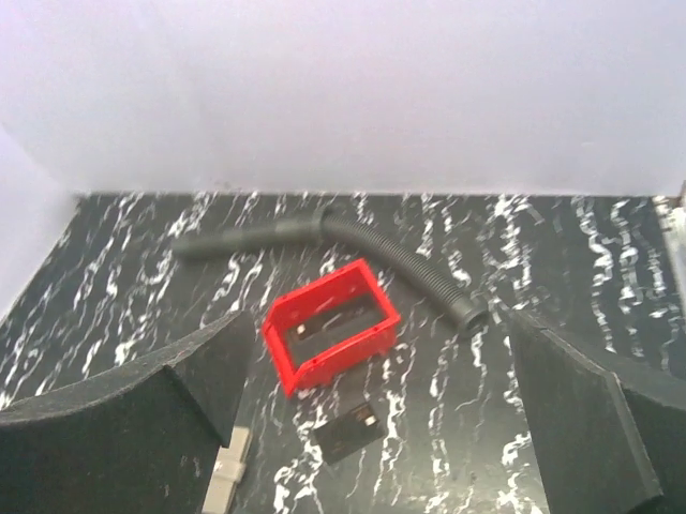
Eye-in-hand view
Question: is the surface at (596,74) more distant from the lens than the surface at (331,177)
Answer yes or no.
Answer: No

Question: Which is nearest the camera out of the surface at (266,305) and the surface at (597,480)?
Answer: The surface at (597,480)

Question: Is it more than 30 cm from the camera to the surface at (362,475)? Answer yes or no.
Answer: Yes

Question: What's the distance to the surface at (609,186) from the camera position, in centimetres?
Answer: 74.4 cm

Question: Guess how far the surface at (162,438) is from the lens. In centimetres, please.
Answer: 9.2 cm

